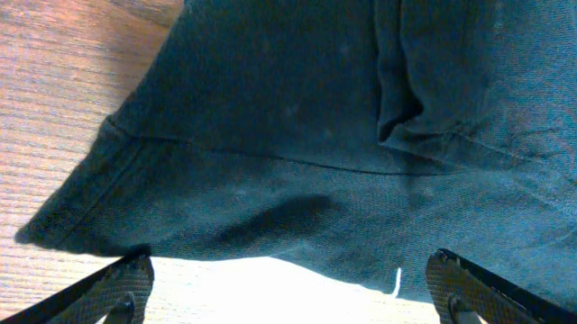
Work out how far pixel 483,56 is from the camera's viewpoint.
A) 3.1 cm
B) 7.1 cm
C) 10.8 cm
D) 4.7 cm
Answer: C) 10.8 cm
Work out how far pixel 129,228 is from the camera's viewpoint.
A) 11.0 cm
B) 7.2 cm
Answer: A) 11.0 cm
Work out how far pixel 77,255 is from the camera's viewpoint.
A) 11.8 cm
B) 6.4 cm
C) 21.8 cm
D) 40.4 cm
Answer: A) 11.8 cm
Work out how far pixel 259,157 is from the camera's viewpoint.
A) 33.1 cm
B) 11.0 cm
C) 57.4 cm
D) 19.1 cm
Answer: B) 11.0 cm
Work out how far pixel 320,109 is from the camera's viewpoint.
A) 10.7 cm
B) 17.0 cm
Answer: A) 10.7 cm
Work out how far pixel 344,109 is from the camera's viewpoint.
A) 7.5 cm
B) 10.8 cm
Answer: B) 10.8 cm
